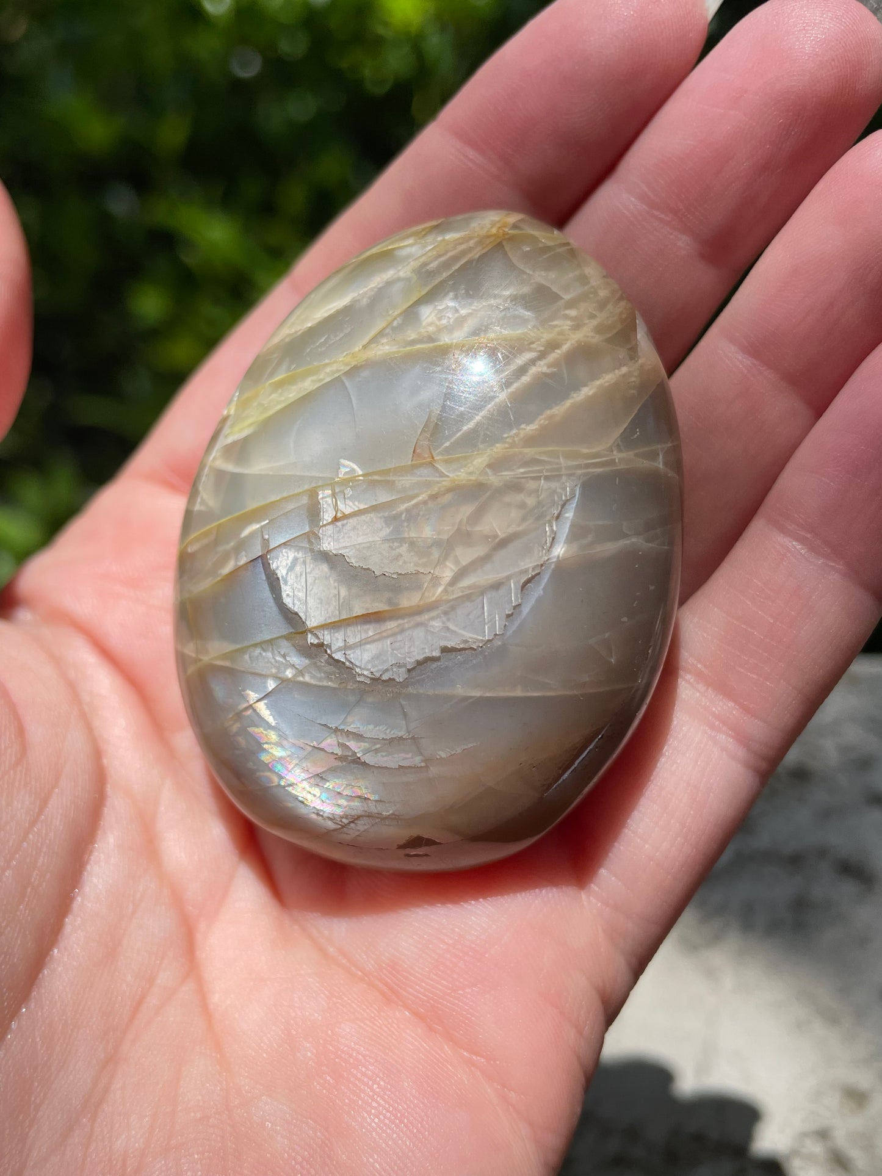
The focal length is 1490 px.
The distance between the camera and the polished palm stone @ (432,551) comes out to 16 centimeters.
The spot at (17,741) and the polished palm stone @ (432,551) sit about 5 centimeters from each other.
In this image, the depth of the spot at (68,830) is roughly 16 centimeters.
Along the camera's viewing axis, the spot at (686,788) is 17 centimeters out.
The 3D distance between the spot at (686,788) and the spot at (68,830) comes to 7 centimeters.
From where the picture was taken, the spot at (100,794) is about 17 centimeters away.
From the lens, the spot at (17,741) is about 16 centimeters away.
